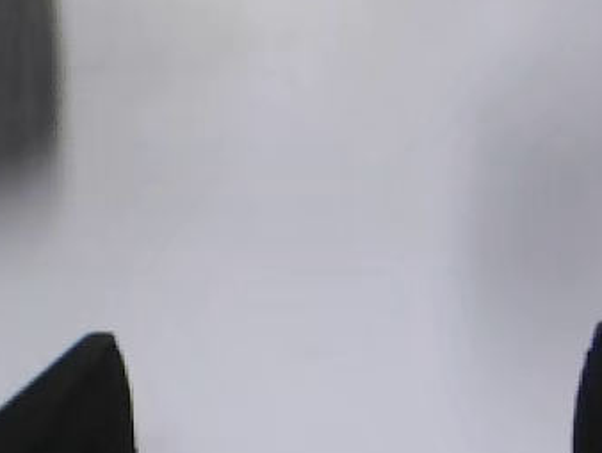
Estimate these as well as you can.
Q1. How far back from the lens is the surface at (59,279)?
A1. 11.4 inches

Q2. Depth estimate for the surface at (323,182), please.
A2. 10.1 inches

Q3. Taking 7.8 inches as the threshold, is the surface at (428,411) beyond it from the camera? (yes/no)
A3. Yes

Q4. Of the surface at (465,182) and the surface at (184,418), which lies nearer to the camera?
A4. The surface at (465,182)

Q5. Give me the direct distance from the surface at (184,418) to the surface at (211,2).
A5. 5.3 inches

